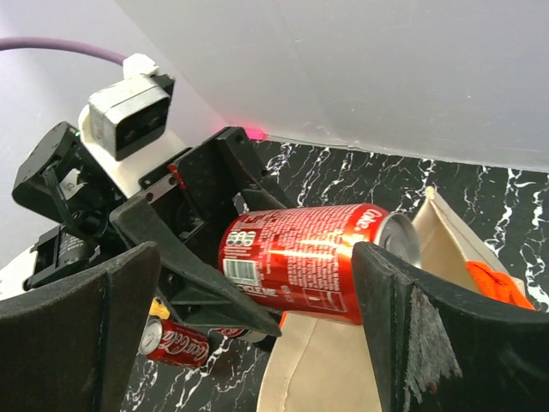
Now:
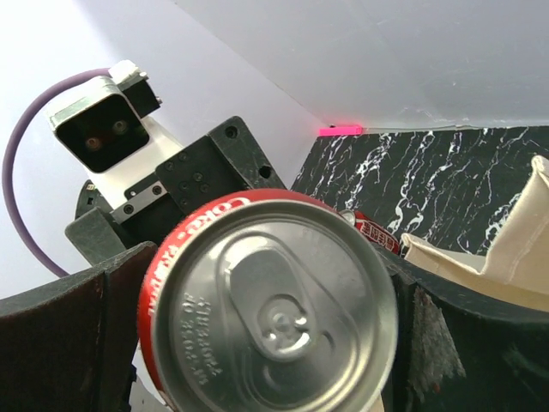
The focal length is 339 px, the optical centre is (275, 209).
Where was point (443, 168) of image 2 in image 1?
[335, 182]
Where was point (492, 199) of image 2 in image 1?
hidden
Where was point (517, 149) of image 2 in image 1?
[395, 174]
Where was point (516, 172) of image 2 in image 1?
[393, 193]
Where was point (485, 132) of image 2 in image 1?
[371, 156]
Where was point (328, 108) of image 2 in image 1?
[234, 109]
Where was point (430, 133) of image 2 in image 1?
[326, 149]
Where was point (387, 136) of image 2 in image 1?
[288, 145]
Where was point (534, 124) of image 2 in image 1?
[408, 155]
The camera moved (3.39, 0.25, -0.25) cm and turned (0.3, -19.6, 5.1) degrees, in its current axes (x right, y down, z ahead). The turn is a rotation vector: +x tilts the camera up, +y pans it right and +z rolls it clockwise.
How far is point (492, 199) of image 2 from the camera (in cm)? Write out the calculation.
Match in image 1: hidden, so can't triangulate
Depth ≈ 48.6 cm
